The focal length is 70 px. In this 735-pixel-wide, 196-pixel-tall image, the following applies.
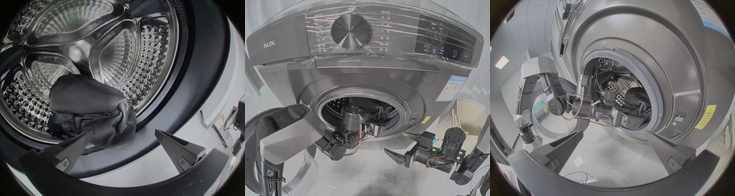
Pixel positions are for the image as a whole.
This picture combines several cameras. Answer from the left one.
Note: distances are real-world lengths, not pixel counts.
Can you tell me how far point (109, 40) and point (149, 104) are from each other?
0.854 feet

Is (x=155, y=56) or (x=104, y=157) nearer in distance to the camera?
(x=104, y=157)

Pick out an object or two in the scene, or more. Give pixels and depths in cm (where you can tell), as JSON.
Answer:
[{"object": "perforated drum", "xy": [143, 51], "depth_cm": 25.0}, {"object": "dark door seal", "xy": [194, 63]}]

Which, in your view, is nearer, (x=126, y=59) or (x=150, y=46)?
(x=150, y=46)

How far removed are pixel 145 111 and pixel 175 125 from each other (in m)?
0.065

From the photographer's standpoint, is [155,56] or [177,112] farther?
[155,56]

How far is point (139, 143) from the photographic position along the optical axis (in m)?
0.116

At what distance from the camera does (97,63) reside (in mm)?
227

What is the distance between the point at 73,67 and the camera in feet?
0.629

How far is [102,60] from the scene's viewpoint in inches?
9.32

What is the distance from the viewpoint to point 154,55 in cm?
21.0

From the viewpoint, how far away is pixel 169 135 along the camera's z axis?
64mm

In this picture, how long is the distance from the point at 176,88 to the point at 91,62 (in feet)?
0.849

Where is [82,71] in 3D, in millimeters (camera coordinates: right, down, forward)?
(-143, -97, 213)

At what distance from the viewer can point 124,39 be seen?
0.755ft

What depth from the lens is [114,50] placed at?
0.243m

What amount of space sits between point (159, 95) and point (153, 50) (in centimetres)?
20.2

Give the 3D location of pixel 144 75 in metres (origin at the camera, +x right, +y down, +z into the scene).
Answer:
(0.099, -0.095, 0.269)
